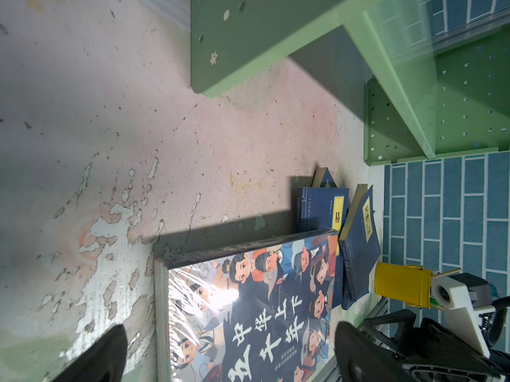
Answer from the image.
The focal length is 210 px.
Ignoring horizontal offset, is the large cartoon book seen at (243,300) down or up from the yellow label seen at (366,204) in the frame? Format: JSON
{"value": "down"}
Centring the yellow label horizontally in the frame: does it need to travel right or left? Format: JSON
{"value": "left"}
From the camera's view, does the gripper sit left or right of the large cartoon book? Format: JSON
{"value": "left"}
